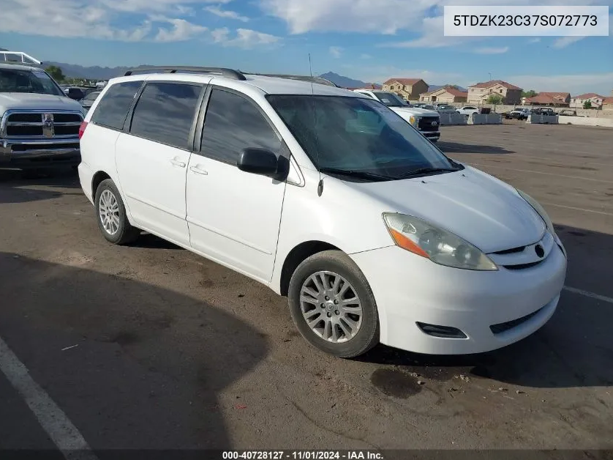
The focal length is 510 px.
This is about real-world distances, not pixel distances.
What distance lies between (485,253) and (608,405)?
1198 mm

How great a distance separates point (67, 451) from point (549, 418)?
2.65m

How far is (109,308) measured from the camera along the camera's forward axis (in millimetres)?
4131

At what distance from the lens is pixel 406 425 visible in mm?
2875

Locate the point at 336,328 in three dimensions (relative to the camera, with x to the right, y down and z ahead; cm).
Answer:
(21, 68, 351)

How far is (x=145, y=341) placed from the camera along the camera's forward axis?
3.65 metres

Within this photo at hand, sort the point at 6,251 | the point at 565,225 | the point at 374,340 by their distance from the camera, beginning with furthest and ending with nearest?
the point at 565,225, the point at 6,251, the point at 374,340

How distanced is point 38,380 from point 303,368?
1642 millimetres

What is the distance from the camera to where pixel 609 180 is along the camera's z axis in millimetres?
12358

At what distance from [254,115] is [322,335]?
1794 millimetres

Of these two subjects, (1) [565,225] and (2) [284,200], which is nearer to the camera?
(2) [284,200]

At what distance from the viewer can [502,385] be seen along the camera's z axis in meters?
3.30

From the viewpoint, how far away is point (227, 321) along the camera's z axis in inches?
158

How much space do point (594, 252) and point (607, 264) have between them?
1.61ft

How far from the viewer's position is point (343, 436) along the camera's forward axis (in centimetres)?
276

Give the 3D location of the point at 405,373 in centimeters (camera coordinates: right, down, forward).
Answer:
(66, 95, 340)

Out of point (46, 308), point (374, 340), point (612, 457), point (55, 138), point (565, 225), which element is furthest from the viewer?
point (55, 138)

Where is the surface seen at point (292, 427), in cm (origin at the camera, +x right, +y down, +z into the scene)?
(-7, 109, 281)

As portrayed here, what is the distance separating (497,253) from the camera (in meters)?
3.19

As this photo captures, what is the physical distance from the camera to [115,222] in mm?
5549

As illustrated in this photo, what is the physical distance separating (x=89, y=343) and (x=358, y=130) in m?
2.66

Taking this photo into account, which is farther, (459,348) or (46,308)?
(46,308)

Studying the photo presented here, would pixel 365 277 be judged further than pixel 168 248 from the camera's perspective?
No
